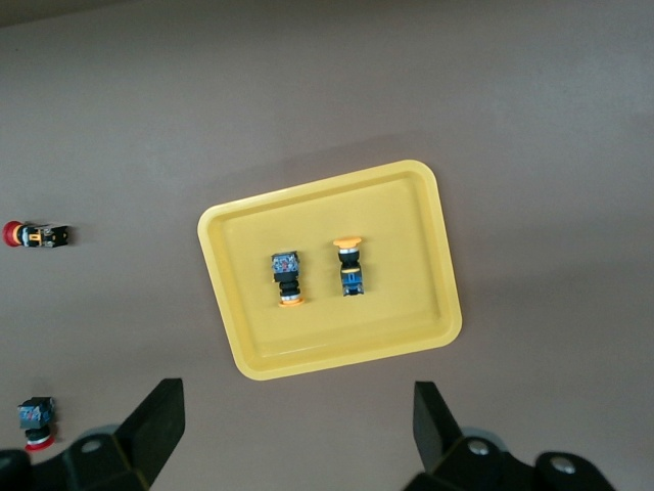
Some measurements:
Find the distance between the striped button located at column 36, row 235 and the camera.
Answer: 56 centimeters
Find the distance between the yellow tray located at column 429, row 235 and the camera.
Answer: 55 centimeters
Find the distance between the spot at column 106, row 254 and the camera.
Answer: 60 centimeters
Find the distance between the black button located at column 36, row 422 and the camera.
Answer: 62 centimeters
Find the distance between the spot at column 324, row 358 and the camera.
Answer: 58 centimeters
